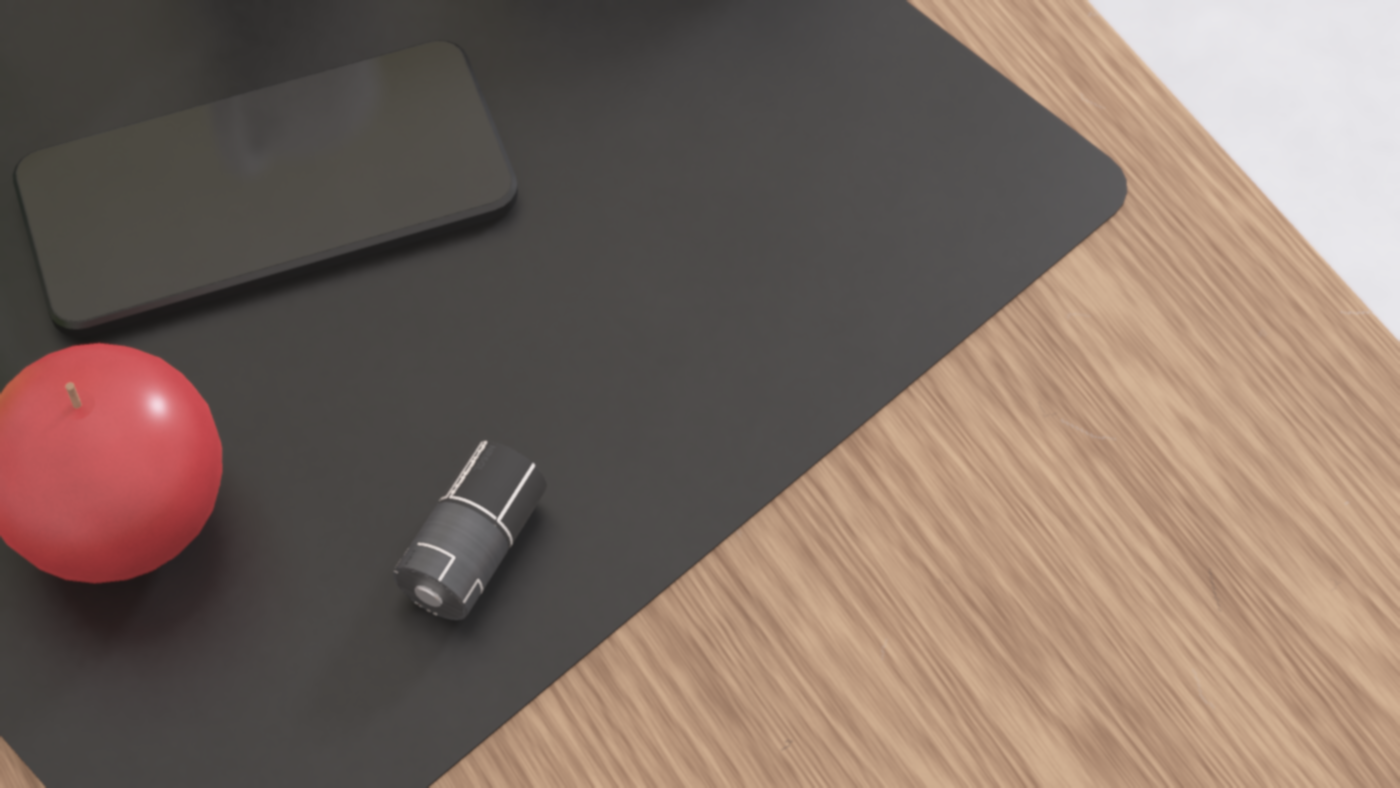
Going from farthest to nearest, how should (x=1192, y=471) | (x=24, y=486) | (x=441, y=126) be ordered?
(x=441, y=126), (x=1192, y=471), (x=24, y=486)

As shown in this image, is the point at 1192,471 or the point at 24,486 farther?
the point at 1192,471

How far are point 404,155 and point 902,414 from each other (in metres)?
0.19

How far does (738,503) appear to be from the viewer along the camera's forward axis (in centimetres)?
82.2

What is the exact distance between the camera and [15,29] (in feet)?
3.04

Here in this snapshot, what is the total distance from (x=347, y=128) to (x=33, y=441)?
0.18 m

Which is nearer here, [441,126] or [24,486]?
[24,486]

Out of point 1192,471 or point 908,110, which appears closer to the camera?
point 1192,471

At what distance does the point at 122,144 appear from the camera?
2.919ft

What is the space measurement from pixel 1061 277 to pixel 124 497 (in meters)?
0.31

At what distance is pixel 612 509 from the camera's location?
0.82m

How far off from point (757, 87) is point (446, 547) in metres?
0.22

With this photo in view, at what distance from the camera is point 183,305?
2.821 feet

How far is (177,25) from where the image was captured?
928mm

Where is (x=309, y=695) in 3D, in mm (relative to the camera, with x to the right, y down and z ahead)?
(-118, 91, 788)

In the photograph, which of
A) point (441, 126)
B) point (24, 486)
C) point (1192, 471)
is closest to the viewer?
point (24, 486)

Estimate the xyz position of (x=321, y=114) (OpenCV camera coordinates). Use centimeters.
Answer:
(-13.0, -9.6, 89.6)

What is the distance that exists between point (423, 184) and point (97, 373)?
0.15m

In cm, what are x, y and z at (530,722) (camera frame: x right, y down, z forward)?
(-5.1, 9.8, 78.4)

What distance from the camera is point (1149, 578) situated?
0.81 meters

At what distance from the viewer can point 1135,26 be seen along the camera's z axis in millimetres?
2132

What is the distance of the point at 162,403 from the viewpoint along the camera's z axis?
773mm

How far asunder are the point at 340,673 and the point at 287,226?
0.536 ft
